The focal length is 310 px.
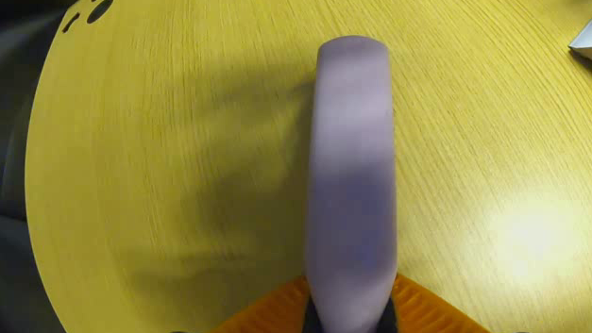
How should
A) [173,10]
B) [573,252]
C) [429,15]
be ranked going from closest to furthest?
[573,252], [429,15], [173,10]

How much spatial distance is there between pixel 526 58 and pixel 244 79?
0.607 ft

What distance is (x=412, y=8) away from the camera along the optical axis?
16.3 centimetres

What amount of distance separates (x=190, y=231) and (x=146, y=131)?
0.088 metres

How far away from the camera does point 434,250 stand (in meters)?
0.138

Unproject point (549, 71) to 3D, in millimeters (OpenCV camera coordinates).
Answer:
(156, -65, 130)

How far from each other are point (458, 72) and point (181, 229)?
0.201m

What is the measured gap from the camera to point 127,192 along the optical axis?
198 millimetres

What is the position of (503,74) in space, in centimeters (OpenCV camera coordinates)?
(12.2, -6.1, 14.0)

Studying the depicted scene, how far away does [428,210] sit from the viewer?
0.469ft

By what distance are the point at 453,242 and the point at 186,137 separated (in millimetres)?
175

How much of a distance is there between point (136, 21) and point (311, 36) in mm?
197

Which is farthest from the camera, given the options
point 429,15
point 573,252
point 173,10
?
point 173,10

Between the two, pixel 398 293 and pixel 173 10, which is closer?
pixel 398 293

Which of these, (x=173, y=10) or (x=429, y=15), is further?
(x=173, y=10)

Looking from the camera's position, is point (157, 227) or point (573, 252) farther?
point (157, 227)

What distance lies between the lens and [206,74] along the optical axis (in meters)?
0.196

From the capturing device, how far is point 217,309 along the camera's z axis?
6.51 inches

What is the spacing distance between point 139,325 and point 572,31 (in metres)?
0.408

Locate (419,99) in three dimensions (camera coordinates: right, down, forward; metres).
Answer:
(0.068, -0.042, 0.154)

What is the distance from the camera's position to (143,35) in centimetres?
23.1

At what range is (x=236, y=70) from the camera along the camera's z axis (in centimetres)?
19.0

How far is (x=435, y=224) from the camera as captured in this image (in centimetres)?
14.0
